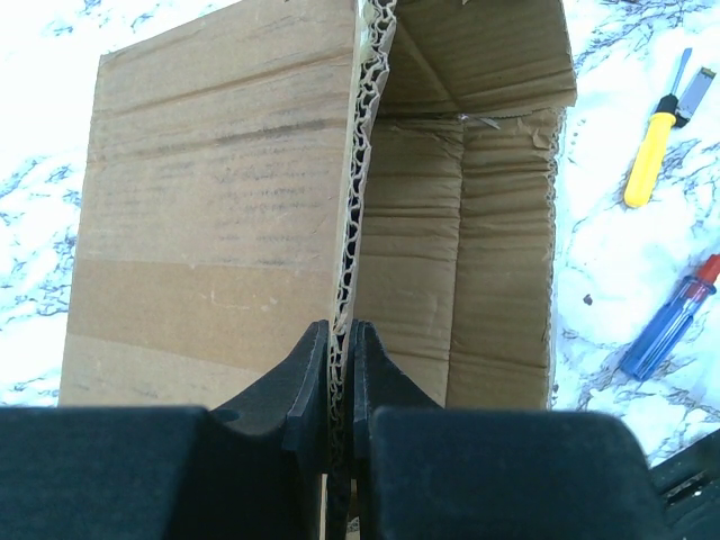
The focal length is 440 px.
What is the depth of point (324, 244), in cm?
16.3
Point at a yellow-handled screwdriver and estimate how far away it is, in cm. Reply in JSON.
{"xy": [673, 111], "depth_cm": 36.7}
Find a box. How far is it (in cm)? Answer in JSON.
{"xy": [249, 124], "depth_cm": 19.7}
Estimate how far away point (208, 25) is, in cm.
22.3
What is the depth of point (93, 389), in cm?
23.4
